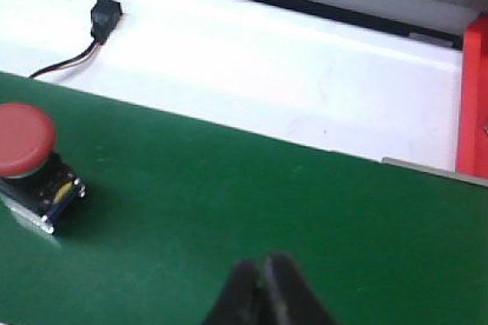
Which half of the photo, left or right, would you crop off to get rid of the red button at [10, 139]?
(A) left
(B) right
A
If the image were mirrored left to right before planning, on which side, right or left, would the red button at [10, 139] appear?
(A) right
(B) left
A
